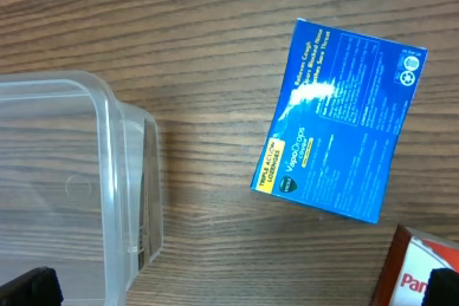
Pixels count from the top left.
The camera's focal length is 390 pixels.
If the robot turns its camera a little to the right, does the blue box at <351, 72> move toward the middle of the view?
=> yes
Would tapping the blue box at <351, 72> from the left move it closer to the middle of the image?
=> no
